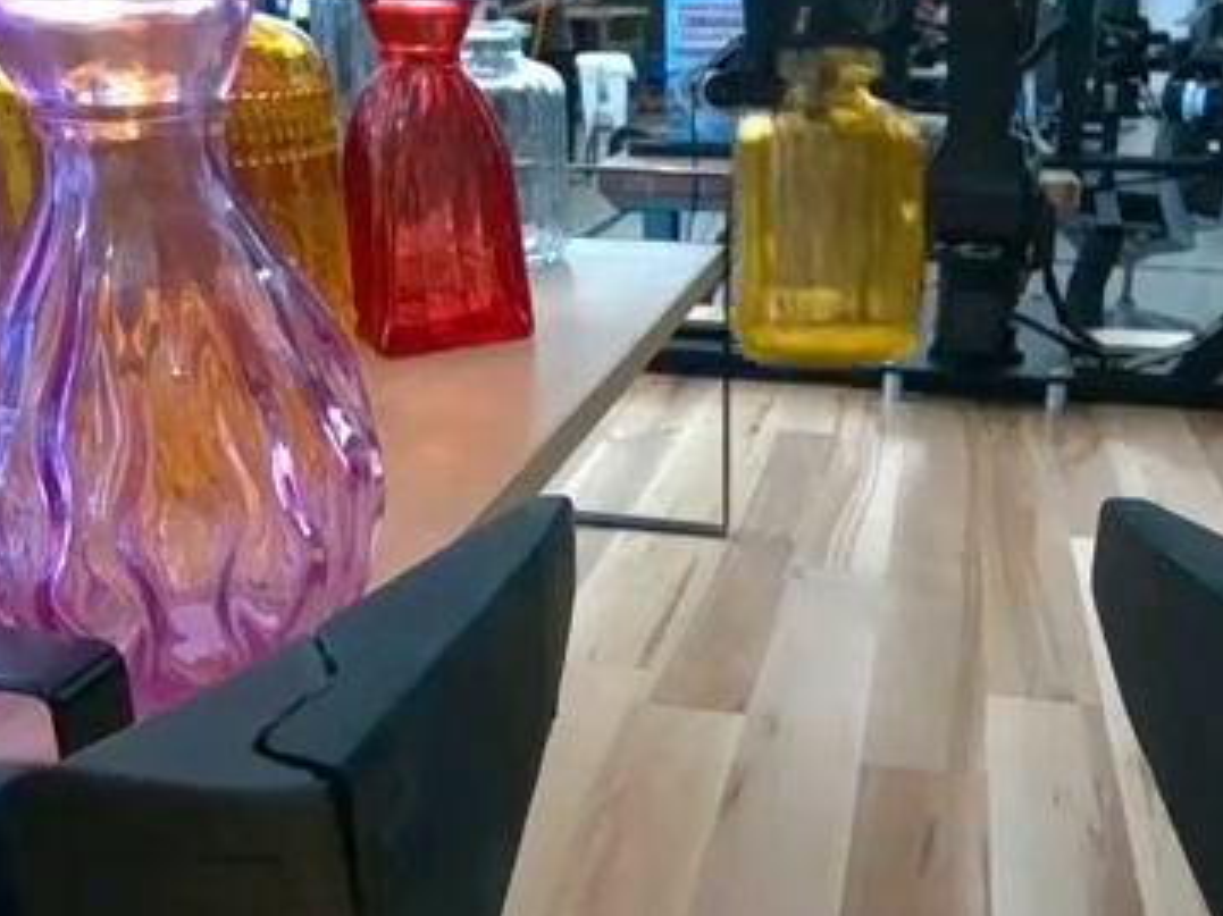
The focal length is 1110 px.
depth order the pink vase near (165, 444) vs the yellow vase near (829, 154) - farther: yellow vase
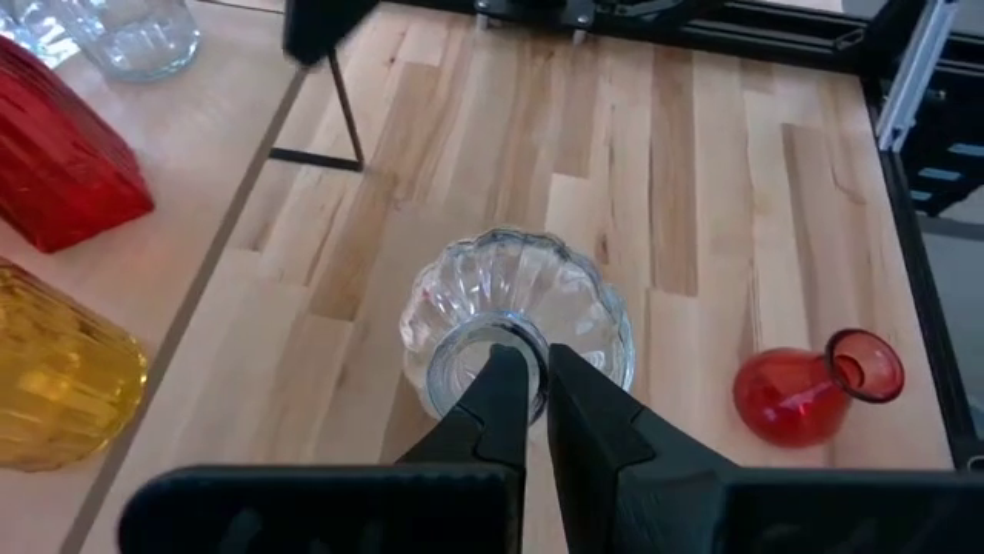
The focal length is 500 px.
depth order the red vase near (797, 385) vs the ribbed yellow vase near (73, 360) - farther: red vase
